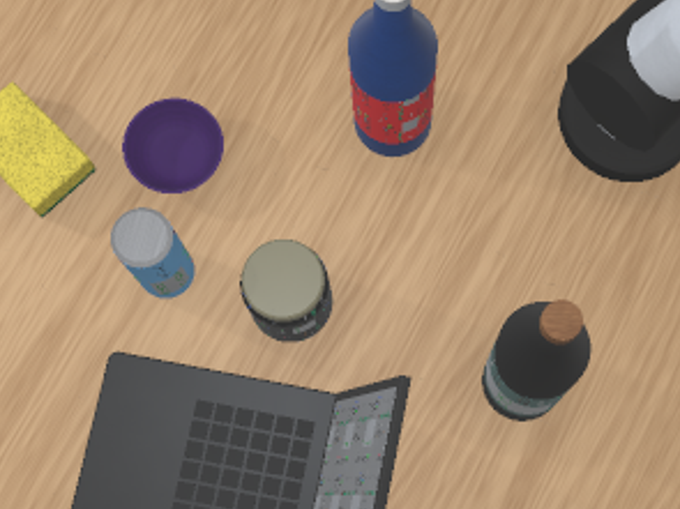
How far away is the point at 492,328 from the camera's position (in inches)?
48.48

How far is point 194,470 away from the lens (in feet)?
3.928

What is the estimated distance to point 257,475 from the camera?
119.4 centimetres

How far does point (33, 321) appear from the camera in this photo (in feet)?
4.104

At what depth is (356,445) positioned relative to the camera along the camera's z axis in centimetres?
109.7

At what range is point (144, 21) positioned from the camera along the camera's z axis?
1.320m

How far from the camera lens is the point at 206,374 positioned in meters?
1.220
